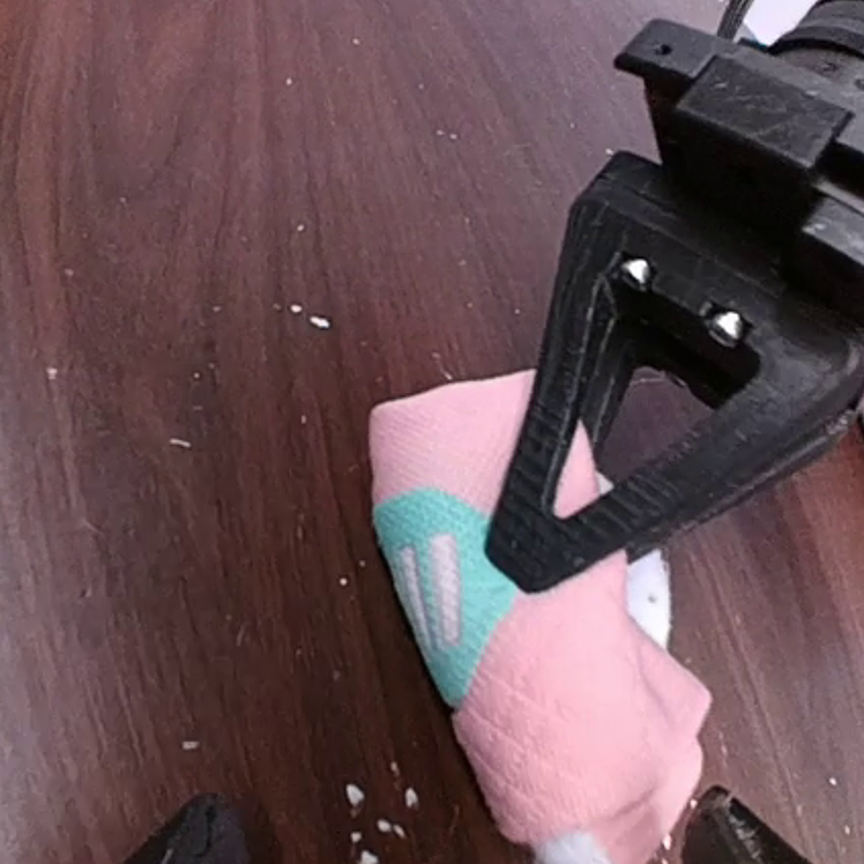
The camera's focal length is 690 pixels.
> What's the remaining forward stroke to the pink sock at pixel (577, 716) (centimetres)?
2.7 centimetres
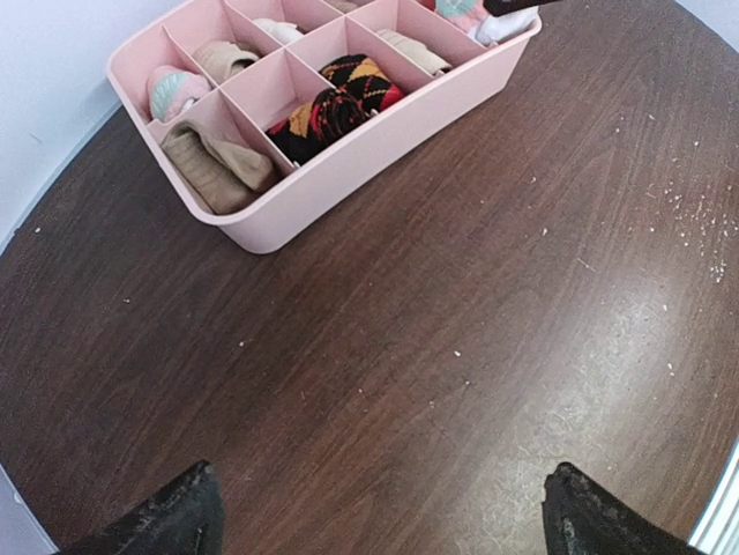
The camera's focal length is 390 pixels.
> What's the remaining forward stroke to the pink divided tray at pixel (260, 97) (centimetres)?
24.3 centimetres
